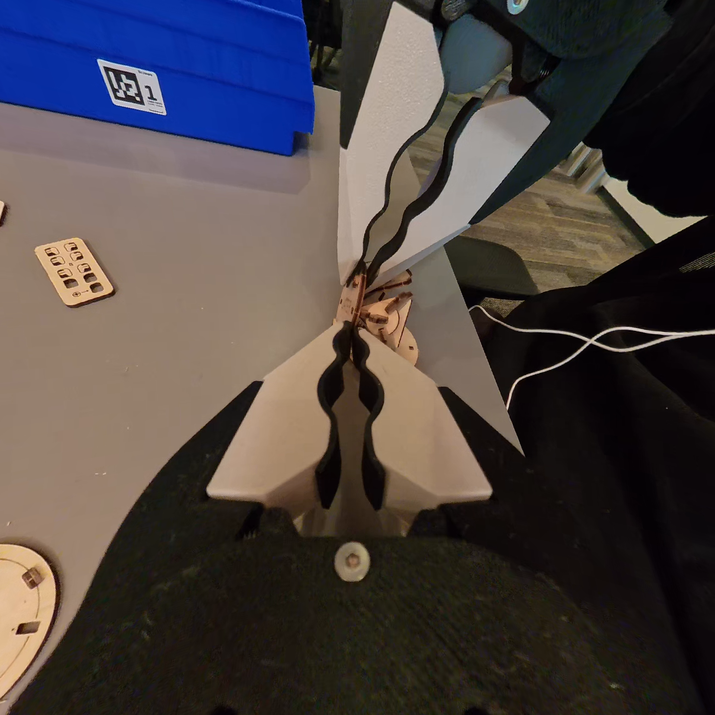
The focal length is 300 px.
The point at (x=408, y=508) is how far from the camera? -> The depth is 2.8 inches.
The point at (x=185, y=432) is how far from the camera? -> The depth is 6.1 inches.
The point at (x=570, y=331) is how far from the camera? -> The depth is 9.8 inches.
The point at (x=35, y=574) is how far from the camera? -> The depth is 4.4 inches.
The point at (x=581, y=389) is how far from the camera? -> The depth is 8.2 inches.
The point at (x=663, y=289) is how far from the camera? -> The depth is 9.0 inches.
